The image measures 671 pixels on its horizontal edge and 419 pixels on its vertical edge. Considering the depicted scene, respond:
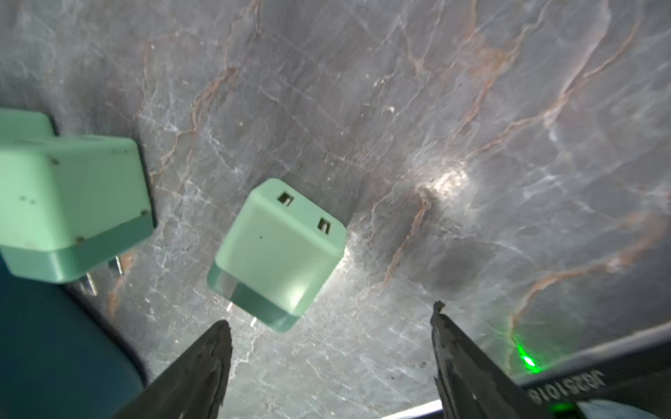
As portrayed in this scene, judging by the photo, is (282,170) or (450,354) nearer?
(450,354)

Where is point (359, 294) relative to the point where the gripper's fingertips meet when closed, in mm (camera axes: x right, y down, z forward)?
(14, -9, 23)

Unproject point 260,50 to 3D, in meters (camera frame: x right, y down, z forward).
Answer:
(-0.027, -0.055, 0.089)

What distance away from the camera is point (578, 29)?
75 mm

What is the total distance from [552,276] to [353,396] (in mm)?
121

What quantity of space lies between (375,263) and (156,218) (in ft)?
0.370

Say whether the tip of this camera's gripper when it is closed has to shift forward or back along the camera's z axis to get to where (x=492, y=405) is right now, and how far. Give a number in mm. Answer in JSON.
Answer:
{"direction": "back", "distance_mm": 34}

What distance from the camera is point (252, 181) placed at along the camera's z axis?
4.19 inches

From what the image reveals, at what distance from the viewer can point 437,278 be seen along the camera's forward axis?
0.358ft

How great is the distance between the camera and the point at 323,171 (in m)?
0.101

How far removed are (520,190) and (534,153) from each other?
0.045ft

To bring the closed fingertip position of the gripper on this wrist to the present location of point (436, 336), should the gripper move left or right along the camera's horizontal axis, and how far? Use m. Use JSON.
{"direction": "right", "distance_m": 0.040}

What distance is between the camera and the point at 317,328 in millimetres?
129

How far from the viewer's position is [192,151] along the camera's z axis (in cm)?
10.6

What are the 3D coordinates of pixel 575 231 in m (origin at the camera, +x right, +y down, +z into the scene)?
(0.098, 0.010, 0.094)

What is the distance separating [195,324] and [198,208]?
0.073 meters

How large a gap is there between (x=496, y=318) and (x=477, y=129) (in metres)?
0.084

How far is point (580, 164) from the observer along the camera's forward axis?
0.283 ft

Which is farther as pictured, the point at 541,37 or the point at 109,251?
the point at 109,251

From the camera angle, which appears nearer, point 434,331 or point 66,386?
point 434,331

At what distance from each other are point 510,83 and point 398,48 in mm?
41

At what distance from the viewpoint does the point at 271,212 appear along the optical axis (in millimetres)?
83

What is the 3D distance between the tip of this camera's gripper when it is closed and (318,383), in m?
0.070

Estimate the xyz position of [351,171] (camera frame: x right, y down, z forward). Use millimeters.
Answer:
(9, -13, 99)

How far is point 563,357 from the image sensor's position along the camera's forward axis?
0.112 meters
